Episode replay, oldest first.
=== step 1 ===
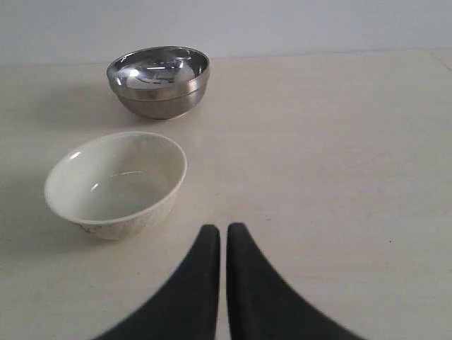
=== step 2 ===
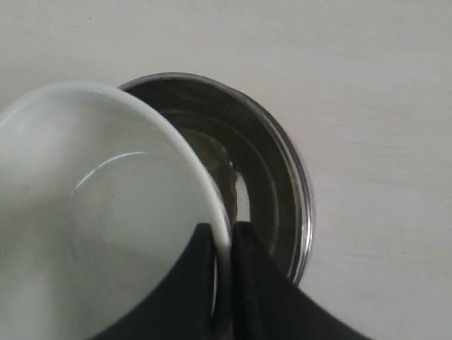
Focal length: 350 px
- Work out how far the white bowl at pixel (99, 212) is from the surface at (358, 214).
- approx. 14 cm
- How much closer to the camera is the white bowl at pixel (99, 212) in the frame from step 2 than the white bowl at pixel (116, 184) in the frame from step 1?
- 23 cm
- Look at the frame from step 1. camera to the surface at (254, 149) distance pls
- approx. 43 cm
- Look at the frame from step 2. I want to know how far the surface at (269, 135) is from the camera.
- approx. 15 cm
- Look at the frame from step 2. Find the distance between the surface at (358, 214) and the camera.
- approx. 21 cm
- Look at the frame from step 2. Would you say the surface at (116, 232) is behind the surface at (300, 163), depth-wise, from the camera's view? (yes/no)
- no
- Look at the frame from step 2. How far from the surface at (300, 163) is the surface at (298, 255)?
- approx. 8 cm
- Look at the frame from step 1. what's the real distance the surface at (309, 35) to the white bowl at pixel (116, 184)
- approx. 43 cm
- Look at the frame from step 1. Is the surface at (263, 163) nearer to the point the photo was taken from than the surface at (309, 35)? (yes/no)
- yes
